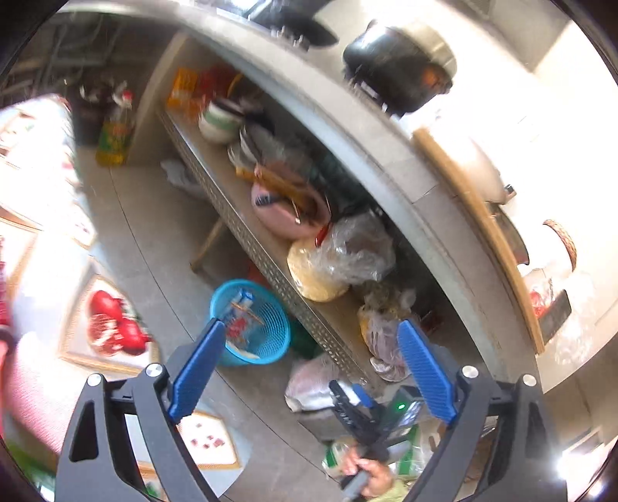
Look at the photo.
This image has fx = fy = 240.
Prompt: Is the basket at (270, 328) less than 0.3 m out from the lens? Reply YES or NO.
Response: NO.

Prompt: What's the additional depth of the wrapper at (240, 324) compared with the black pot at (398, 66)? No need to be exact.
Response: Estimated 0.31 m.

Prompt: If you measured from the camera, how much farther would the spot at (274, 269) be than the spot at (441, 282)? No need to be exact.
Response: Just about 0.21 m.

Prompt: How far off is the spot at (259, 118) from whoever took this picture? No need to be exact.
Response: About 0.91 m from the camera.

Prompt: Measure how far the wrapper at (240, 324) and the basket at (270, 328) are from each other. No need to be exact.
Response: Just about 0.10 m.

